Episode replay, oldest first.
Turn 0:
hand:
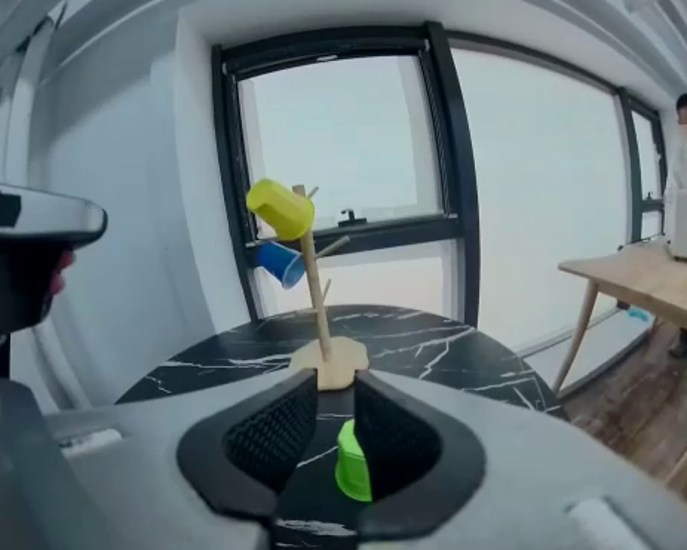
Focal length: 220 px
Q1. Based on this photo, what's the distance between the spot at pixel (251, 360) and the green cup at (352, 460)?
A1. ~35.9 cm.

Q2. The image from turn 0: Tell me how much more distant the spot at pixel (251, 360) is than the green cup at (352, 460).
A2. ~28.8 cm.

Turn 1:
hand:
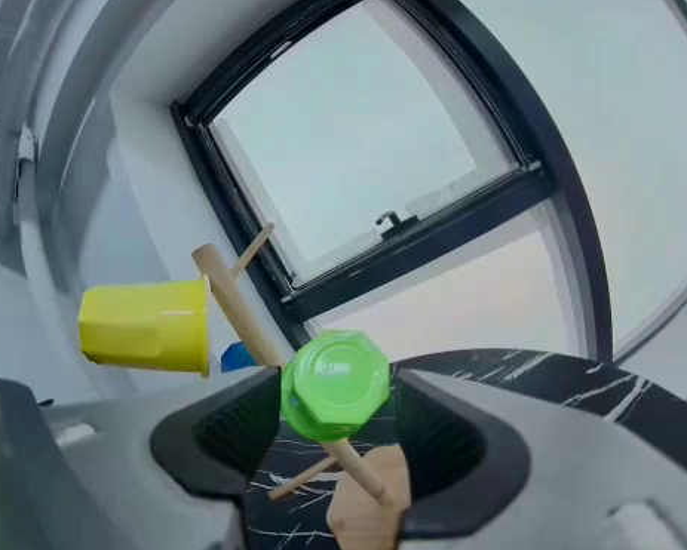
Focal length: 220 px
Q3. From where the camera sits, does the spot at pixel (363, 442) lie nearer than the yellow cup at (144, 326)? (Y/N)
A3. N.

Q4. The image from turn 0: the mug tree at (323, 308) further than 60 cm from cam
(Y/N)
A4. N.

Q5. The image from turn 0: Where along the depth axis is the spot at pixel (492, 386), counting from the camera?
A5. ~30.3 cm.

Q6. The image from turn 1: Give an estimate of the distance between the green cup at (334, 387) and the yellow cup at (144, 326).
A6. ~11.0 cm.

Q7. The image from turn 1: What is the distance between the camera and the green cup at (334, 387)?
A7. ~10.2 cm.

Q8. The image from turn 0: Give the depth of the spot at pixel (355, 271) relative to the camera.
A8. ~94.6 cm.

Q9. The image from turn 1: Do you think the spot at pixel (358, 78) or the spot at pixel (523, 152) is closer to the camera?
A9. The spot at pixel (523, 152).

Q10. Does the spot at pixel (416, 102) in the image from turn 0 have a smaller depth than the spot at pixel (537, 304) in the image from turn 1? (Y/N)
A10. N.

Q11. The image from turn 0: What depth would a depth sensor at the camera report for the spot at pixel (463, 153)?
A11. ~73.8 cm.

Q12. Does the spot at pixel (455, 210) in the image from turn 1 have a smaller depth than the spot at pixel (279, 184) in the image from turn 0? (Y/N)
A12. N.

